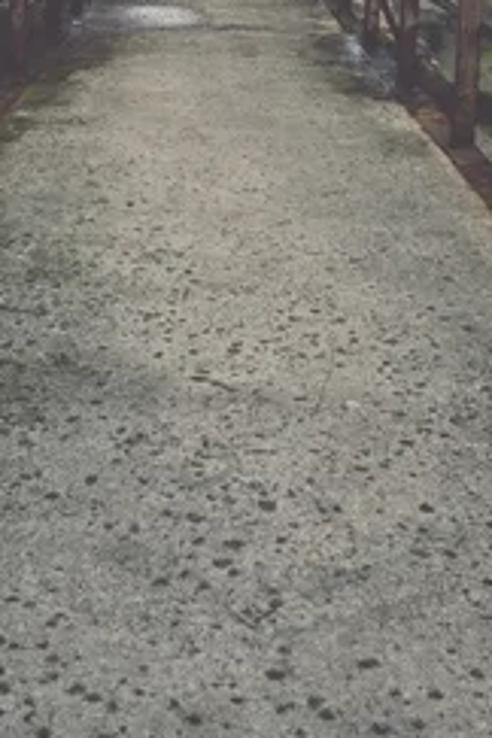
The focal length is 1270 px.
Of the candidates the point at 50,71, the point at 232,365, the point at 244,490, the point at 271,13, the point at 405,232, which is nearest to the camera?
the point at 244,490

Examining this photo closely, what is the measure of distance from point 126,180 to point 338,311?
122 centimetres

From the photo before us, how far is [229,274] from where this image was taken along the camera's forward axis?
119 inches

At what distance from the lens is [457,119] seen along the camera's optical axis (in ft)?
14.0

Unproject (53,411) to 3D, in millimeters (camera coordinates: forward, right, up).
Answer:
(2310, -345, -73)

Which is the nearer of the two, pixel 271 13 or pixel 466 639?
pixel 466 639

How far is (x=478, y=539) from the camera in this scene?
1.96 meters

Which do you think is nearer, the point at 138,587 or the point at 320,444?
the point at 138,587

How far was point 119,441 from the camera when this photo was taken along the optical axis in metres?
2.20

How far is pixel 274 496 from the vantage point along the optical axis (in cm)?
205

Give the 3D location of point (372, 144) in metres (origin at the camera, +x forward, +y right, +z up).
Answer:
(4.38, 0.44, 0.78)

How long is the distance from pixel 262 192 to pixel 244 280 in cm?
80

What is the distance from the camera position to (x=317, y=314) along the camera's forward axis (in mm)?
2794

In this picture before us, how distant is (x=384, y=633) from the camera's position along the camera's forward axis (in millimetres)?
1752

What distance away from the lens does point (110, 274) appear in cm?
299

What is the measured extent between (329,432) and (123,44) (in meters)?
4.47

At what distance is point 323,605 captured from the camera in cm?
180

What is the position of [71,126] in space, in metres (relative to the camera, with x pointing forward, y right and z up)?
(4.50, -0.63, 0.87)

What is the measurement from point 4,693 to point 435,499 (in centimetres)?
76

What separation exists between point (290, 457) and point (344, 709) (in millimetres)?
613

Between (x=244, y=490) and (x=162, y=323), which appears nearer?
(x=244, y=490)

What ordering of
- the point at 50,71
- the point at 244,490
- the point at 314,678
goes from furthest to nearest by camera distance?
the point at 50,71 → the point at 244,490 → the point at 314,678

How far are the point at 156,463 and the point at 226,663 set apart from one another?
0.52 m
